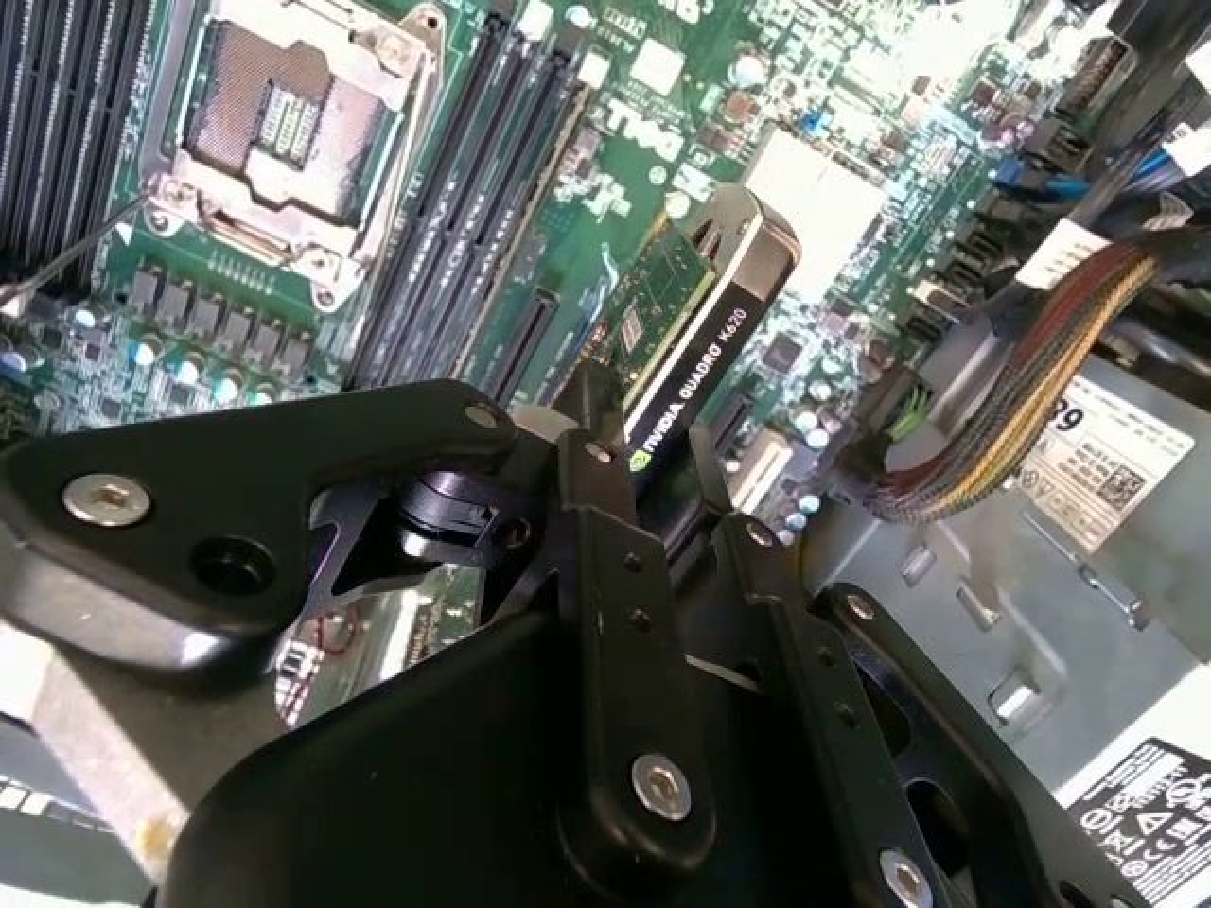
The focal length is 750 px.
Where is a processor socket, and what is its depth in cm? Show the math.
Pixel: (299, 108)
Opposite edges: (161, 104), (411, 166)
Size in pixels = sqrt((411 - 161)^2 + (166 - 104)^2) = 258 px
True size: about 7.7 cm
Distance = focal length * true size / size in pixels = 750 * 7.7 / 258 = 22.4 cm
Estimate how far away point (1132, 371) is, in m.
0.217
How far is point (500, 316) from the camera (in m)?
0.264
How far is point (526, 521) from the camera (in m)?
0.115
